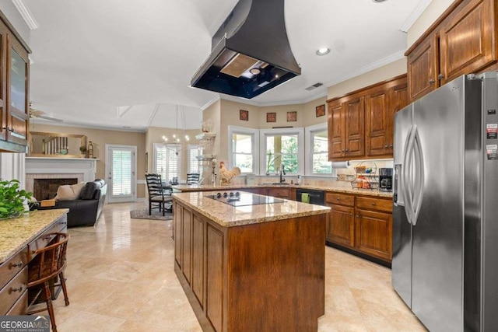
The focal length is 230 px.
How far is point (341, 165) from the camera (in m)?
4.08
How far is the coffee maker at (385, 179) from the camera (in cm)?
311.7
